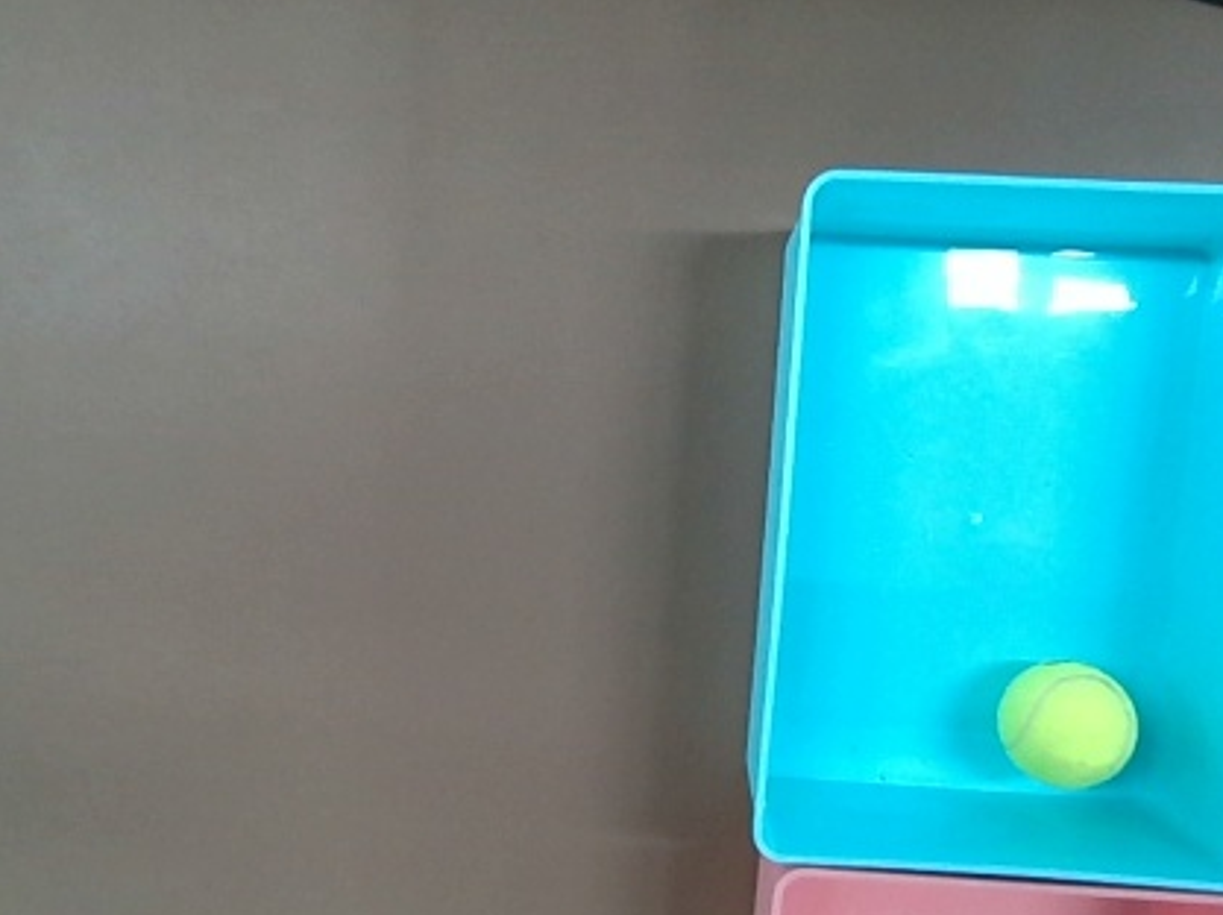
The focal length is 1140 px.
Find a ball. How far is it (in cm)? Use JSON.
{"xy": [1063, 719], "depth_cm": 57.0}
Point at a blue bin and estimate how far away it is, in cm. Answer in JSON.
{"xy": [1057, 397], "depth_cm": 60.5}
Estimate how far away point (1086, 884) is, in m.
0.540
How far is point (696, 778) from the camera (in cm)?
64.2
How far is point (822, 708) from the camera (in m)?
0.634
